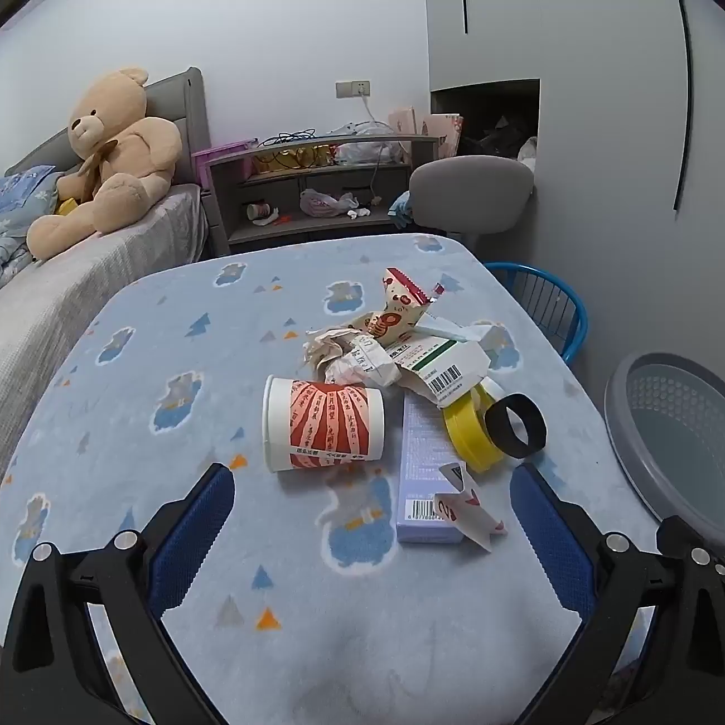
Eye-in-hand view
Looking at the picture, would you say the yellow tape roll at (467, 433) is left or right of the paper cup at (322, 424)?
right
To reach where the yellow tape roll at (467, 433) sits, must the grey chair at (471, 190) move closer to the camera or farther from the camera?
closer
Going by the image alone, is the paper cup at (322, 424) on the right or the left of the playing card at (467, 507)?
left
